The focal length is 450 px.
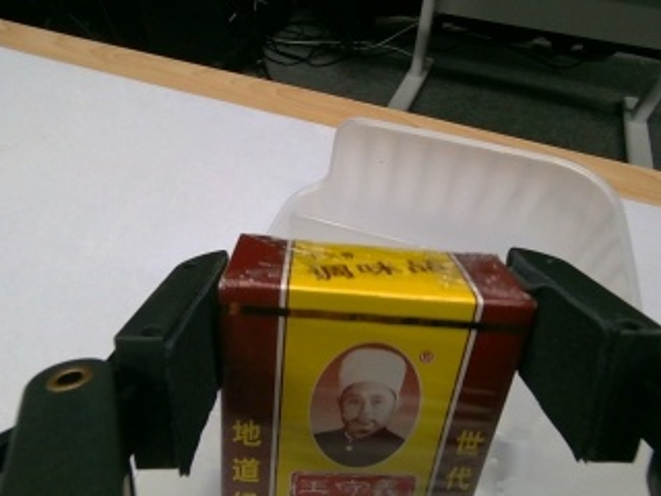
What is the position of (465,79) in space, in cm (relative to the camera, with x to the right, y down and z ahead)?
(49.8, -62.0, 164.8)

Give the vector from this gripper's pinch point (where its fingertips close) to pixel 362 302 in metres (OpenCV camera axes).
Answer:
(-0.003, 0.003, -0.036)

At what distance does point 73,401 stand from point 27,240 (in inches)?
10.71

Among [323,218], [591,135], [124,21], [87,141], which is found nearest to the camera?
[323,218]

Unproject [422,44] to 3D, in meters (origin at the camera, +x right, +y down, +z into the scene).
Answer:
(0.311, -0.689, 1.515)

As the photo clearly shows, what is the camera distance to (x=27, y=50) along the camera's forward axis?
1.506 ft

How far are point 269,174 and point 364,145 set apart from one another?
0.119 m

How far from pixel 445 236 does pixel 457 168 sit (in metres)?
0.043

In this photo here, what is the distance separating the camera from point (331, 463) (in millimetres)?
93

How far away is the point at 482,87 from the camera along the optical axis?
161.2 centimetres

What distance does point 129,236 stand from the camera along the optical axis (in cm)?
28.2

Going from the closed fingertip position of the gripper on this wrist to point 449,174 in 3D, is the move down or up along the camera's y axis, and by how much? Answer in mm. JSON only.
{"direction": "up", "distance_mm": 42}

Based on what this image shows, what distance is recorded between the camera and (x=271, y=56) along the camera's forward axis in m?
1.698

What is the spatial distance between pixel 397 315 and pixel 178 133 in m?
0.317

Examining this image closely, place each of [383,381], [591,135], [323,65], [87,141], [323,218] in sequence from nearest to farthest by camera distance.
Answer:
1. [383,381]
2. [323,218]
3. [87,141]
4. [591,135]
5. [323,65]

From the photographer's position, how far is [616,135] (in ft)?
4.810

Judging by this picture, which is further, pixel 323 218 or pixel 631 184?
pixel 631 184

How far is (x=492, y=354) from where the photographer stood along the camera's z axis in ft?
0.263

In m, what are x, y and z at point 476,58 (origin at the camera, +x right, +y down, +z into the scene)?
(0.569, -0.739, 1.748)

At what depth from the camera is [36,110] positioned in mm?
362

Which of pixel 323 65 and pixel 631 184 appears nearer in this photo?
pixel 631 184

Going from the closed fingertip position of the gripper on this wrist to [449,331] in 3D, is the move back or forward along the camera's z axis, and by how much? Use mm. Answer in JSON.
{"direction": "back", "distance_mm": 34}

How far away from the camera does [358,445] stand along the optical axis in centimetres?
9.0

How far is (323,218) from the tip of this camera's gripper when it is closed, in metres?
0.137

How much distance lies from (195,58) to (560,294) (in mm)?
1584

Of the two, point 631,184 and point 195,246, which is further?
point 631,184

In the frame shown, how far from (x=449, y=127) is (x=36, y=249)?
32.8cm
